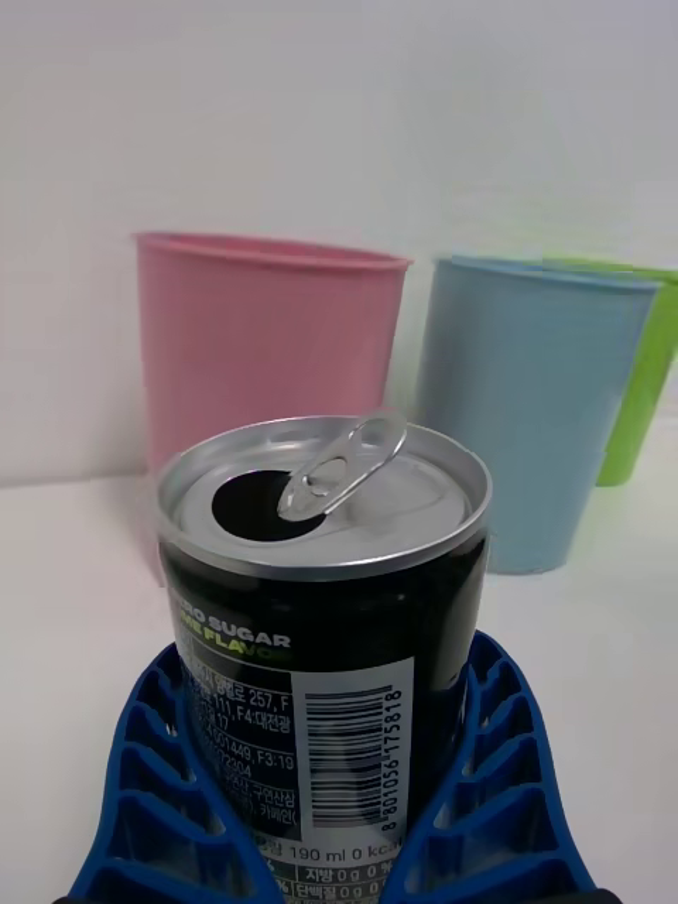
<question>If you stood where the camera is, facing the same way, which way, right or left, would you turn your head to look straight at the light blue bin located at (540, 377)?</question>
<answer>Right</answer>
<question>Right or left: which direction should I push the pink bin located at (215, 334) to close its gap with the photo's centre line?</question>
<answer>Right</answer>
